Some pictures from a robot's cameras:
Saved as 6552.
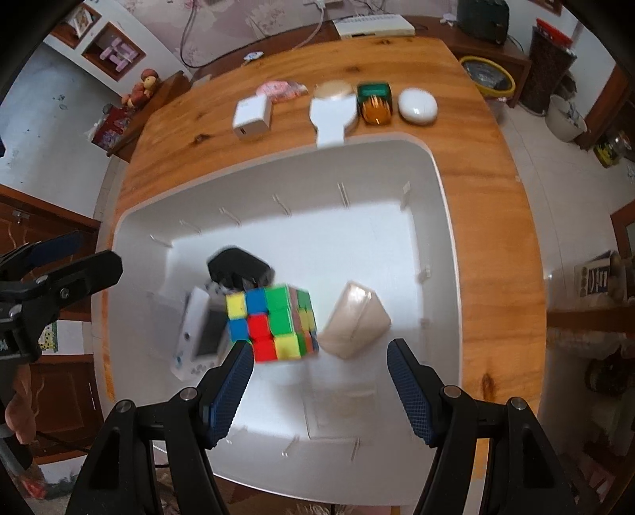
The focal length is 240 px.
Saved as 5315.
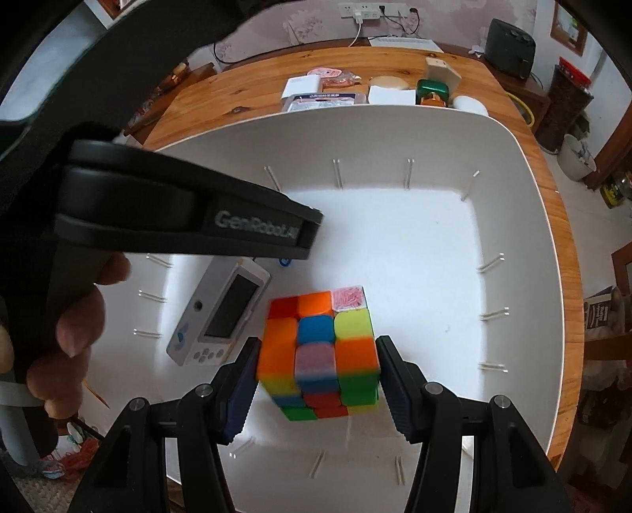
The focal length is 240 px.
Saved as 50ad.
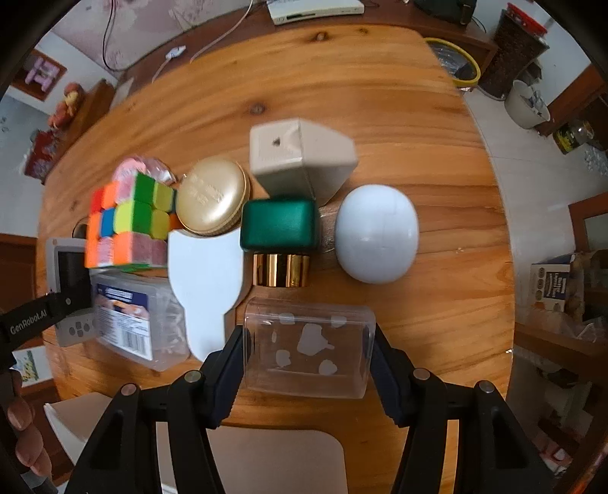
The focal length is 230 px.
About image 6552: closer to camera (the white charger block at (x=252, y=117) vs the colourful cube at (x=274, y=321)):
The colourful cube.
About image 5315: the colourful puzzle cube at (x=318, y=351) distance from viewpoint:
10.3 cm.
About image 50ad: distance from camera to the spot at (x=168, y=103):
16.0 cm.
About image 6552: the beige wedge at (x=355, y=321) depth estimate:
18.3 cm.
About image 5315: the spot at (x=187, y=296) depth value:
20.8 cm.
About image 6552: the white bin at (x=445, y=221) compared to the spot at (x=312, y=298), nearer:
The white bin at (x=445, y=221).
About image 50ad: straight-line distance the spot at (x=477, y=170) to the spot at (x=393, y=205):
8.9 cm.
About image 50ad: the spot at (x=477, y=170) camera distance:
12.5 cm.
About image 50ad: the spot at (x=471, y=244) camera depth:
12.6 cm.
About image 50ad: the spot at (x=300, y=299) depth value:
13.9 cm.
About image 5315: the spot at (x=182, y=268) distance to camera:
21.7 cm.
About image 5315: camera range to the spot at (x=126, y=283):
16.8 cm.
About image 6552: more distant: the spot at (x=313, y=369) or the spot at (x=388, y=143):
The spot at (x=313, y=369).
